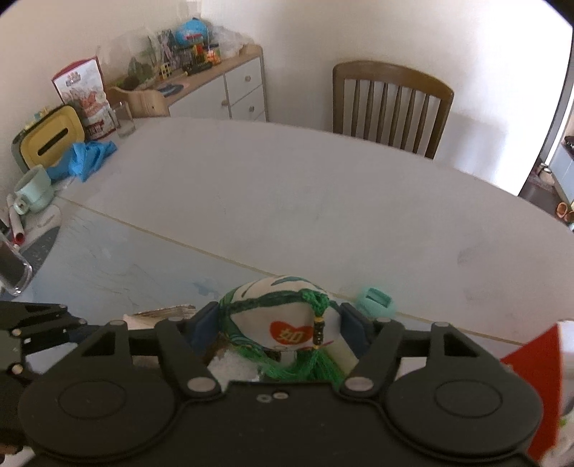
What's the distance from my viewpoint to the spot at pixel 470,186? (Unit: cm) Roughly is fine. ~35cm.
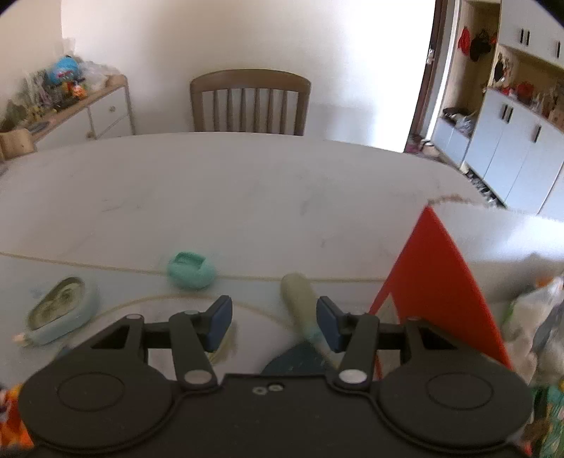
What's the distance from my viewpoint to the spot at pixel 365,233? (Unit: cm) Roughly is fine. ~26cm.
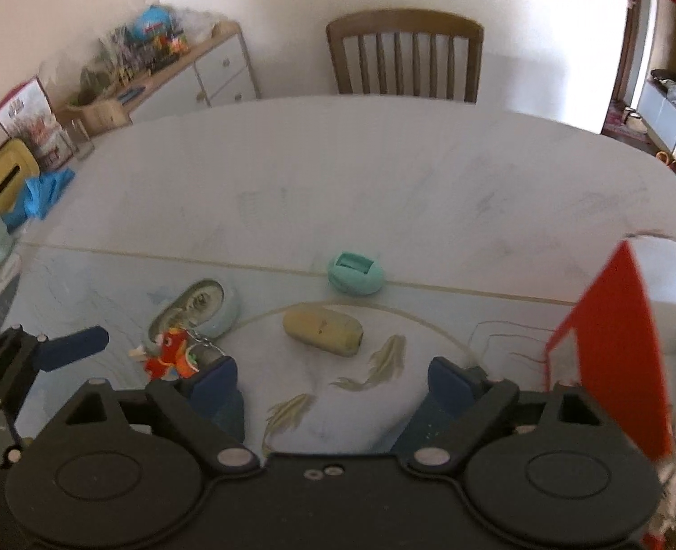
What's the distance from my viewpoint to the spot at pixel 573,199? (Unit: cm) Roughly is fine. ~26cm.
